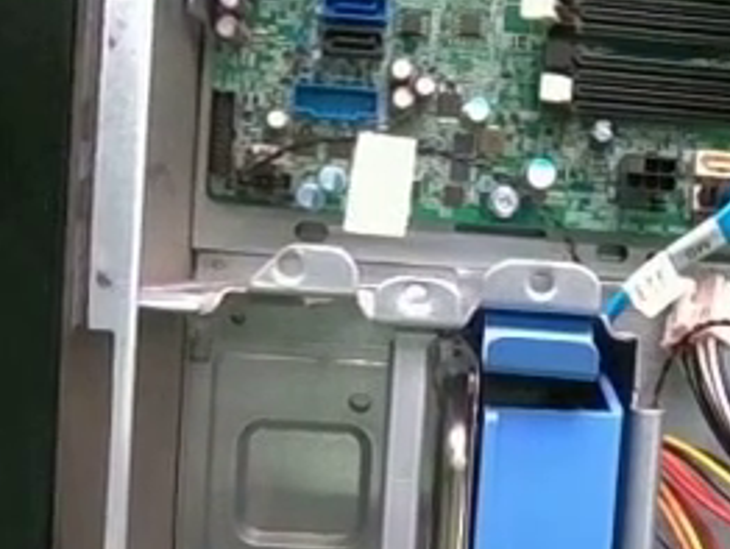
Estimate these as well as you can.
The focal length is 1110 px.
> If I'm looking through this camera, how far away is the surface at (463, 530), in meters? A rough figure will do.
Approximately 0.16 meters
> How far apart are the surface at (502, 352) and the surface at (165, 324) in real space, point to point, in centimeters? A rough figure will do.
Approximately 15 centimeters
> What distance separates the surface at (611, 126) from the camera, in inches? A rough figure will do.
Approximately 12 inches
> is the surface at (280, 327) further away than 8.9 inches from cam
Yes
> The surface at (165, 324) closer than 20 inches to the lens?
Yes
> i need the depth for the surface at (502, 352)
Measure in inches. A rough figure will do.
Approximately 6 inches
